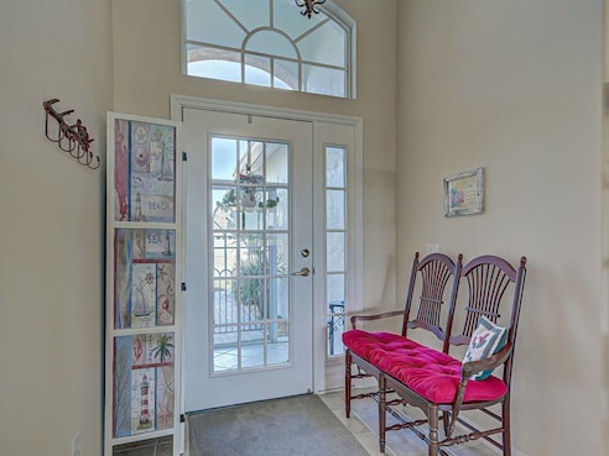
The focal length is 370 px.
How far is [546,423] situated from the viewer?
183 cm

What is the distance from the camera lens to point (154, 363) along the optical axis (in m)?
2.08

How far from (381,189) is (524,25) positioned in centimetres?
143

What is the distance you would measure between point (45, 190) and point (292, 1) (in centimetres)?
254

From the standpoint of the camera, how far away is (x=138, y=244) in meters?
2.06

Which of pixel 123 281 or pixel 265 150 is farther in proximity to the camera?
pixel 265 150

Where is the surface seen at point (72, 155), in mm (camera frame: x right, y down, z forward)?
(-965, -302, 1555)

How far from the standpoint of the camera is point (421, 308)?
8.42ft

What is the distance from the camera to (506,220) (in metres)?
2.08

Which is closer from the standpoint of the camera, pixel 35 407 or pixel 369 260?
pixel 35 407

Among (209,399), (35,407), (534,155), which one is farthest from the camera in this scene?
(209,399)

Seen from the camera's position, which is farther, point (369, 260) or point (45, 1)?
point (369, 260)

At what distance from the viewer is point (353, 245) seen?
3021mm

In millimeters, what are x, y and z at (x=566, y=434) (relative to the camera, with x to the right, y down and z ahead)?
(1227, 971, 1729)

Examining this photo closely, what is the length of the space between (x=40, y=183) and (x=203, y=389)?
6.25 feet

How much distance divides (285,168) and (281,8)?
1268 mm

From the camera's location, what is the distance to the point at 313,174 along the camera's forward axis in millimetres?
2926

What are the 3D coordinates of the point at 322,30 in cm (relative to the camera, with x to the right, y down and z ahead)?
(14, -161, 310)

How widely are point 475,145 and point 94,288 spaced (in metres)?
2.32

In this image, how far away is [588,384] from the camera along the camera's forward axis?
64.6 inches

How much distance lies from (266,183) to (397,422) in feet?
6.20

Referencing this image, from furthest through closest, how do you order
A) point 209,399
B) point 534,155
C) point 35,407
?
point 209,399 > point 534,155 > point 35,407

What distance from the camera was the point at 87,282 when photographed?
1.77 metres
